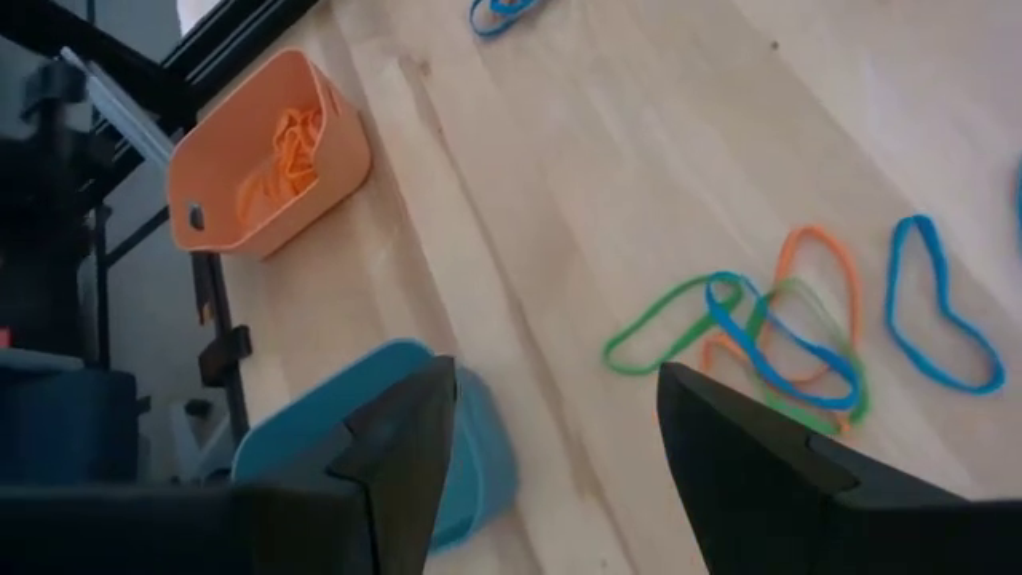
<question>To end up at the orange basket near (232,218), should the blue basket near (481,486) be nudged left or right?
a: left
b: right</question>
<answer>a</answer>
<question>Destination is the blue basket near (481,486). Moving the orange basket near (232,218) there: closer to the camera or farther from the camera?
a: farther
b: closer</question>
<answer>b</answer>
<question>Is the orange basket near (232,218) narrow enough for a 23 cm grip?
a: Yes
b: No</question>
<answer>a</answer>
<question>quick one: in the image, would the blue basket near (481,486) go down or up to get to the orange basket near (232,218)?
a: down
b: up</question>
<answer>b</answer>
